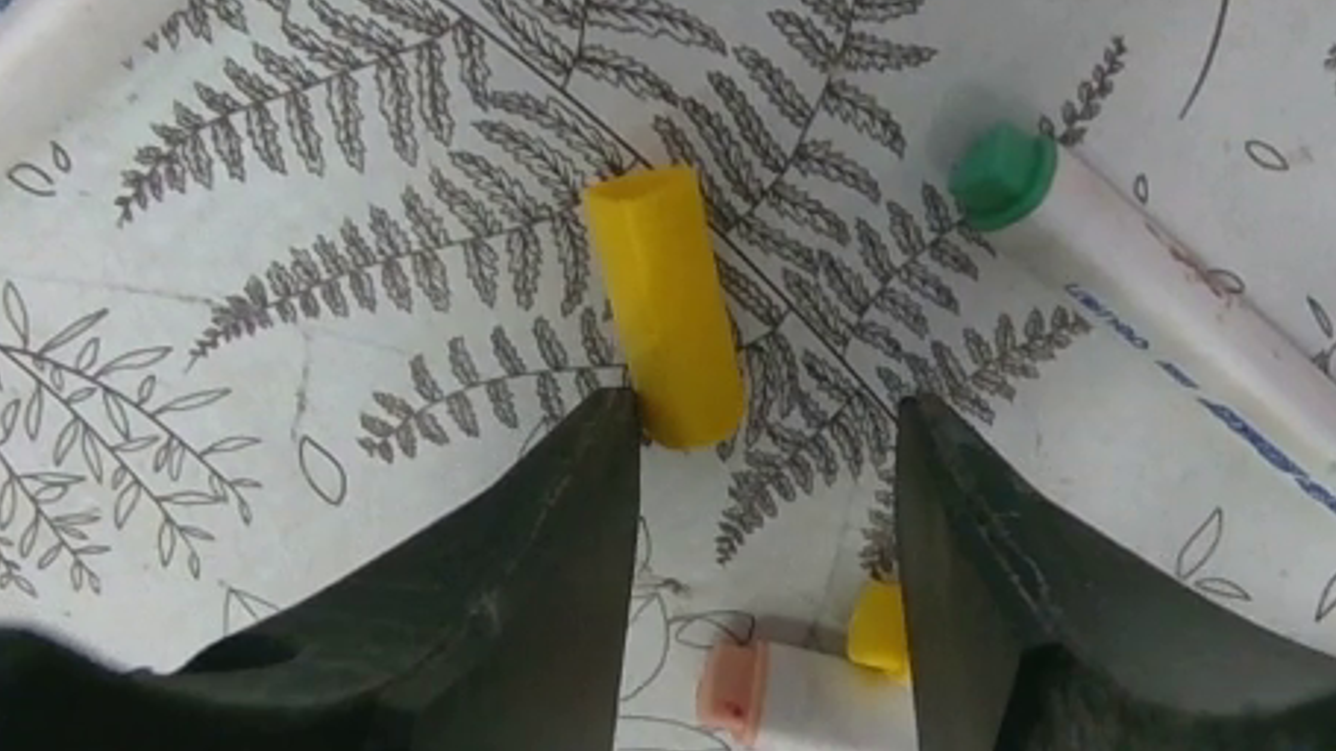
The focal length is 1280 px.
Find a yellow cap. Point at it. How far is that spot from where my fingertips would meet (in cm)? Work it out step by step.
Where the fingertips would meet: pixel (764, 416), depth ≈ 14.9 cm
Yellow cap: pixel (644, 206), depth ≈ 13.8 cm
Forward = object depth - fingertip depth = 13.8 - 14.9 = -1.1 cm
Right of the fingertips ≈ -1.3 cm
Down from the fingertips ≈ -2.4 cm
Straight-line distance = sqrt(forward^2 + right^2 + down^2) = sqrt((-1.1)^2 + (-1.3)^2 + (-2.4)^2) = 2.9 cm
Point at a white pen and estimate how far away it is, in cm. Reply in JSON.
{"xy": [39, 54], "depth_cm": 12.7}
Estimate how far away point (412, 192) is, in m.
0.144
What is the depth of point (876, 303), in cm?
15.0
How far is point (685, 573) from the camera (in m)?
0.160
